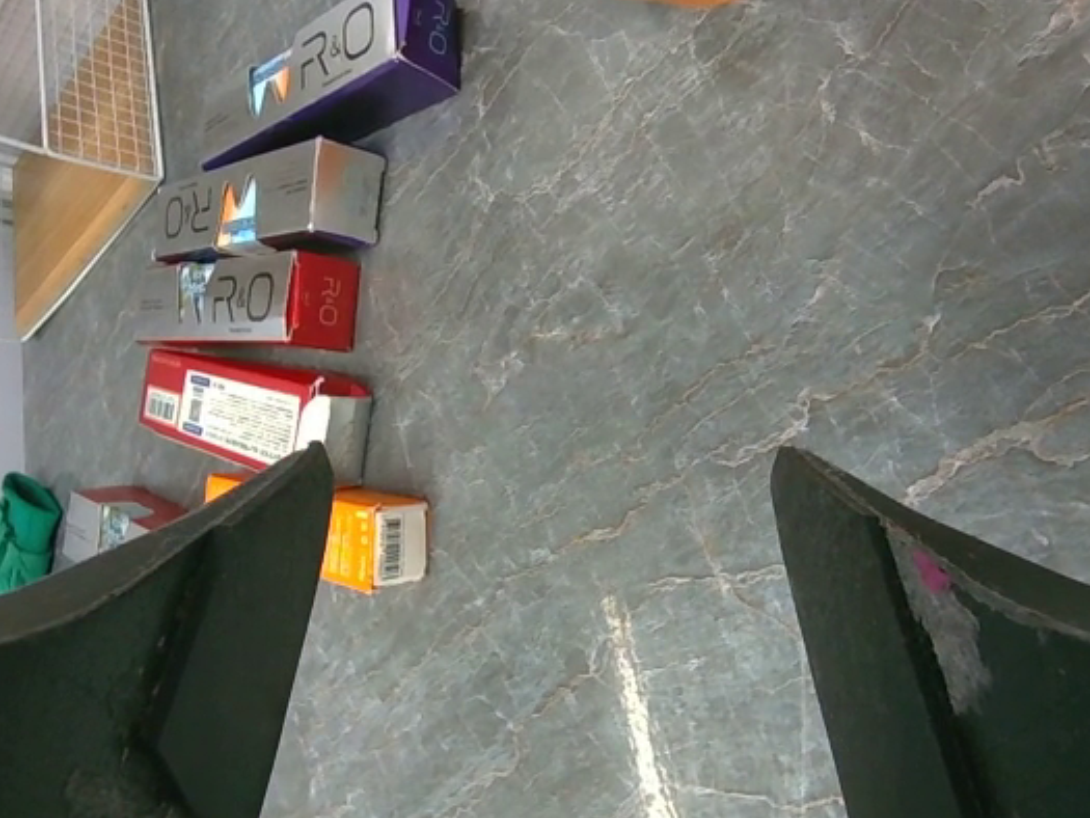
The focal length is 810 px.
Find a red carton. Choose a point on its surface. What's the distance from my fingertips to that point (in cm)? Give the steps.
Where the fingertips would meet: pixel (550, 468), depth ≈ 14.9 cm
Red carton: pixel (248, 414), depth ≈ 42.5 cm
Ahead = object depth - fingertip depth = 42.5 - 14.9 = 27.6 cm
Right of the fingertips ≈ -16.3 cm
Down from the fingertips ≈ 1.1 cm
Straight-line distance = sqrt(ahead^2 + right^2 + down^2) = sqrt(27.6^2 + (-16.3)^2 + 1.1^2) = 32.1 cm
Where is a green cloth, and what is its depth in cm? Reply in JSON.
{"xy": [17, 530], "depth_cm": 68.2}
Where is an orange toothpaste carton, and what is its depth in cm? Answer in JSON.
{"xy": [378, 528], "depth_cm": 36.0}
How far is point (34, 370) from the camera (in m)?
0.76
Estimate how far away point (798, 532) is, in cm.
13.6
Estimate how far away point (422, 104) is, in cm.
41.3
